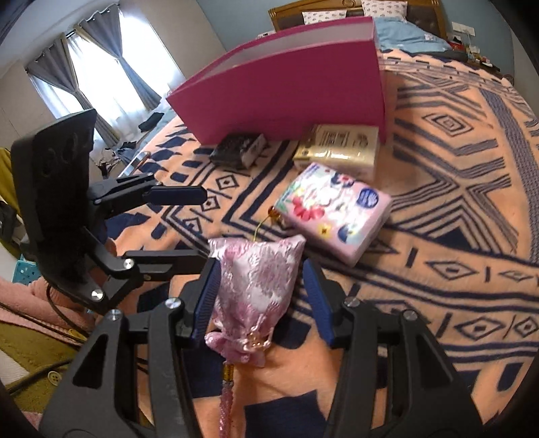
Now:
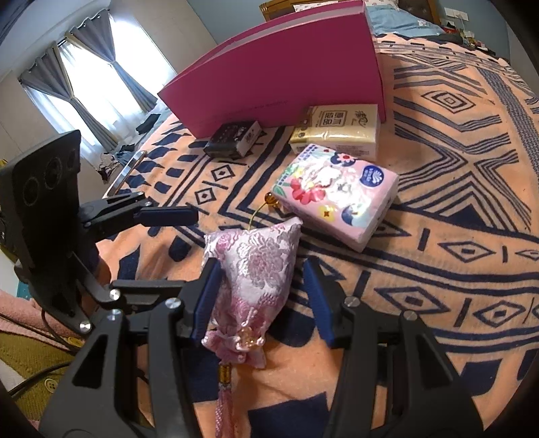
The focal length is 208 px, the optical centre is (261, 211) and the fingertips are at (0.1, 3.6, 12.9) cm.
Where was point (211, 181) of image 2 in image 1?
[215, 190]
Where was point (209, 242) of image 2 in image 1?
[216, 248]
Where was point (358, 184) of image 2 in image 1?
[355, 205]
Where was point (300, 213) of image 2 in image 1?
[300, 228]
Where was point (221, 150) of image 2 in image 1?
[227, 160]
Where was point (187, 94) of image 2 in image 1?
[196, 102]
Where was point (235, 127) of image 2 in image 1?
[241, 138]
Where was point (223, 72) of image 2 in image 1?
[232, 85]
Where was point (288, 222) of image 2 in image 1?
[293, 238]
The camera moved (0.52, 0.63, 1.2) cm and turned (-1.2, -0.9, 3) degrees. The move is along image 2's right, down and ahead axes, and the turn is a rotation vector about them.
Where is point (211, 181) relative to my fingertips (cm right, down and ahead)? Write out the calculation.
Same point in image 1: (215, 190)
Lens distortion: small
Corrected for the turn = (215, 190) rotated by (1.2, 0.9, -3) degrees = (217, 188)
Disparity in y = 188 − 181 = 7 px, too small to triangulate
Depth by eye ≈ 22.9 cm
Right of the camera = (x − centre x) × depth / focal length = (211 − 261) × 22.9 / 208 = -5.5 cm
Down from the camera = (y − centre y) × depth / focal length = (181 − 211) × 22.9 / 208 = -3.3 cm
From the fingertips = (right, down, depth) − fingertips = (-5.5, -3.3, 22.9) − (0.1, 3.6, 12.9) = (-5.6, -6.9, 10.0) cm
Is that point where the fingertips would close? no
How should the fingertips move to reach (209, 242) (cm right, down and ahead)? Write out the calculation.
Same point in image 1: (216, 248)
Lens distortion: small
Corrected for the turn = (216, 248) rotated by (1.2, 0.9, -3) degrees = (221, 246)
Disparity in x = 221 − 209 = 12 px
Pixels from centre = 221 − 261 = -40 px
Depth = (focal length × move right − pixels from centre × move ahead) / disparity = (208 × 0.52 − (-40) × 1.2) / 12 = (108.16 − (-48)) / 12 = 156.16 / 12 = 13.0 cm
Right of the camera = (x − centre x) × depth / focal length = (209 − 261) × 13.0 / 208 = -3.2 cm
Down from the camera = (y − centre y) × depth / focal length = (242 − 211) × 13.0 / 208 = 1.9 cm
From the fingertips = (right, down, depth) − fingertips = (-3.2, 1.9, 13.0) − (0.1, 3.6, 12.9) = (-3.3, -1.7, 0.1) cm
Is that point where the fingertips would close? maybe
